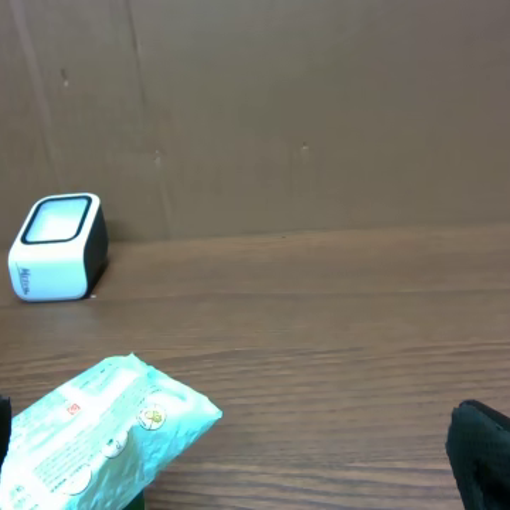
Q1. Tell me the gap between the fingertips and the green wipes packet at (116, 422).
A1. 119 mm

